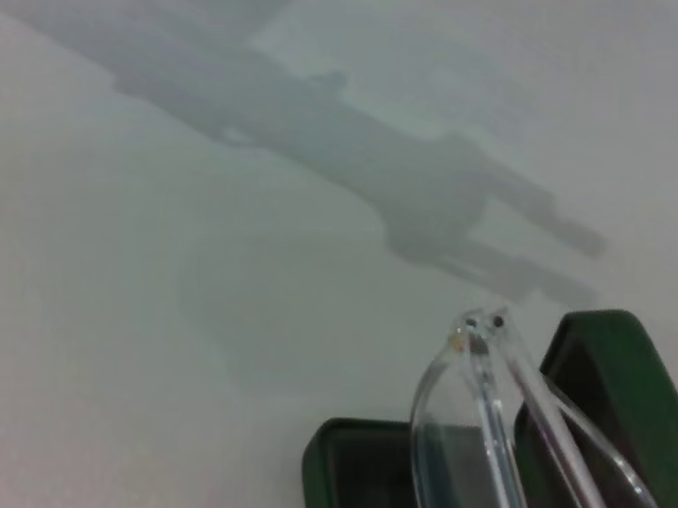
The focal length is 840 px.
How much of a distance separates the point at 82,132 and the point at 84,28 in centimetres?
6.5

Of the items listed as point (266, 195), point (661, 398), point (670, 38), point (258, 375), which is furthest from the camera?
point (670, 38)

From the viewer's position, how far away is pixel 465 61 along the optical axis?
0.45 metres

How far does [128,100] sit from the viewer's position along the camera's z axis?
0.32m

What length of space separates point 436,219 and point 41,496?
192 millimetres

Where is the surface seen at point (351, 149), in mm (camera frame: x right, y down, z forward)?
(5, -44, 354)

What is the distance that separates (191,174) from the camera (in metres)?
0.31

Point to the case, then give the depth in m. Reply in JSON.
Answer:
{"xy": [344, 479], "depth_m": 0.234}

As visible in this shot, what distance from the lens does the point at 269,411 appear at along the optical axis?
0.25 m

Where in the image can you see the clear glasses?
(507, 450)

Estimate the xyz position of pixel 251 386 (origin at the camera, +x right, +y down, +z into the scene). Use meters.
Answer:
(-0.026, 0.040, 0.252)

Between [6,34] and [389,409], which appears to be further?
[6,34]

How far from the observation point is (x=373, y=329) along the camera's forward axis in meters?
0.29

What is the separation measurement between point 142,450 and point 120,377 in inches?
0.92

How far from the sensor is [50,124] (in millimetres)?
296

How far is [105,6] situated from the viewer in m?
0.36

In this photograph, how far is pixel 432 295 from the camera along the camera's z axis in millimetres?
311

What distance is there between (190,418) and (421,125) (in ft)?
0.65

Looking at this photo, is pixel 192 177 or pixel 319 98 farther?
pixel 319 98
